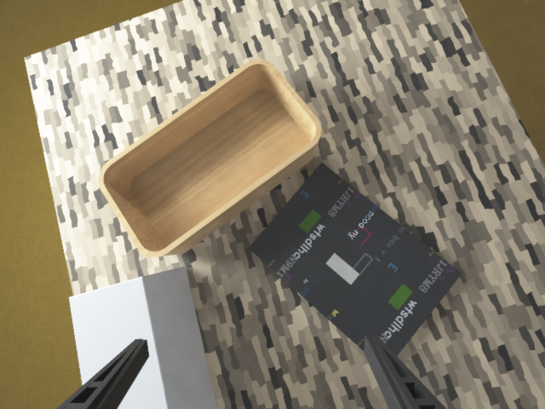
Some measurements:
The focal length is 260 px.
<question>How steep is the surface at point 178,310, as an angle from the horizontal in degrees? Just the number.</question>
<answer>90</answer>
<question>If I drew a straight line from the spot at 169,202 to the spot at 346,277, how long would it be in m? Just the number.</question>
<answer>0.27</answer>
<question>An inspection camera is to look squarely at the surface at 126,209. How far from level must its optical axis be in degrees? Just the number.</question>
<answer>0</answer>
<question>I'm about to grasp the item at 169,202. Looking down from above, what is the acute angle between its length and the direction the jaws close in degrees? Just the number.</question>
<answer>35</answer>
